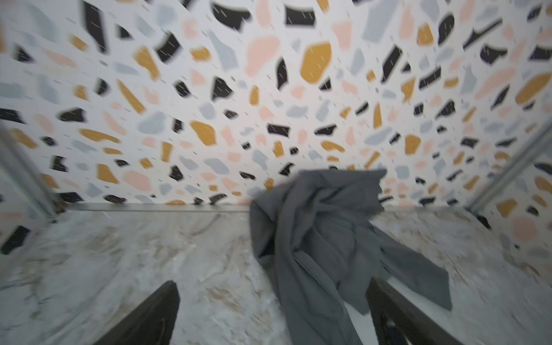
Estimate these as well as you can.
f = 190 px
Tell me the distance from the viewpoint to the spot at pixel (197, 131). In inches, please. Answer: Depth: 15.9 inches.
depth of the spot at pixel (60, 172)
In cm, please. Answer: Depth: 41.8 centimeters.
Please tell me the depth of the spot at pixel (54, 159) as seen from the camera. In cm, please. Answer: It's about 40.0 centimeters away.
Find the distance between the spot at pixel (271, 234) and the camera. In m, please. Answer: I'd estimate 0.408 meters.
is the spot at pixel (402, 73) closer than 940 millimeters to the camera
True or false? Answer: true
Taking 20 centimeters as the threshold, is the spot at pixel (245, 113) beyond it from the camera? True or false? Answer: true
